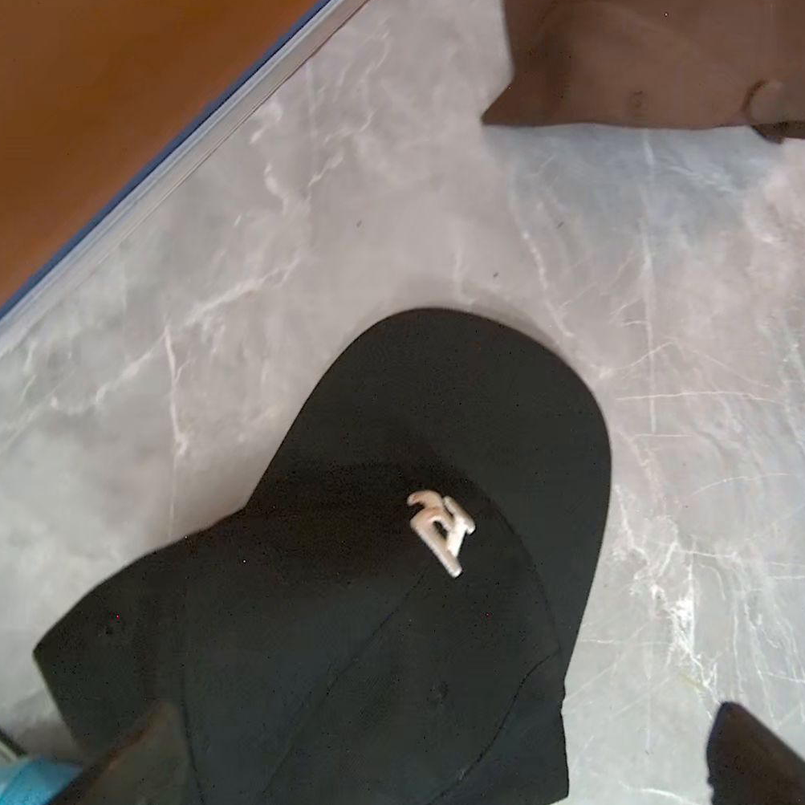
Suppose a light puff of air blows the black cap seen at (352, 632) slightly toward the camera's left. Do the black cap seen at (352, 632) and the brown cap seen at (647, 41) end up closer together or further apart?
further apart
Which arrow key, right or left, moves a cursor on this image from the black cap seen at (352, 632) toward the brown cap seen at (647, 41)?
right
